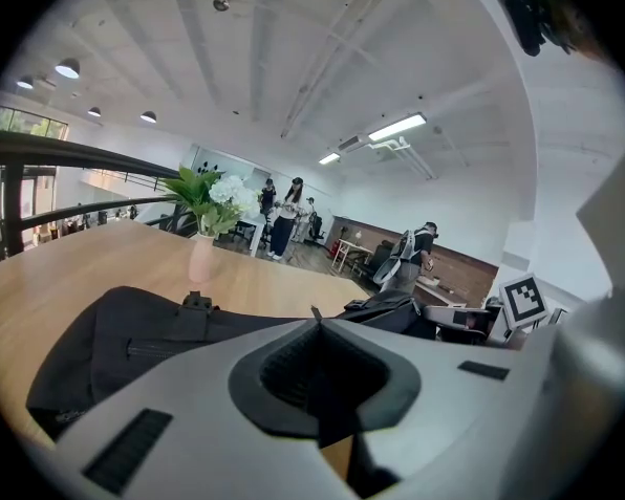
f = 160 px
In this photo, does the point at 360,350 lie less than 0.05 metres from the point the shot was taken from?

nope

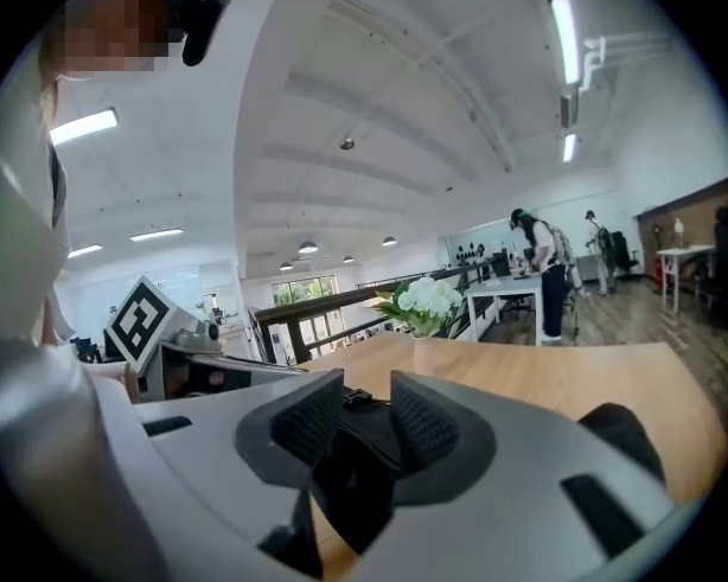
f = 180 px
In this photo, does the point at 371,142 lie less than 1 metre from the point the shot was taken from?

nope

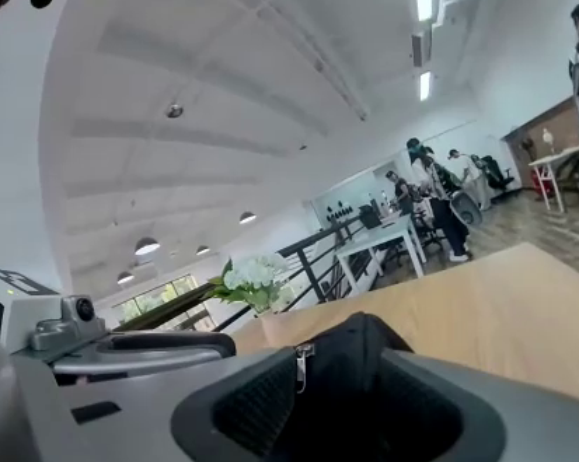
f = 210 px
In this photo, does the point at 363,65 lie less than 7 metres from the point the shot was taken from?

yep

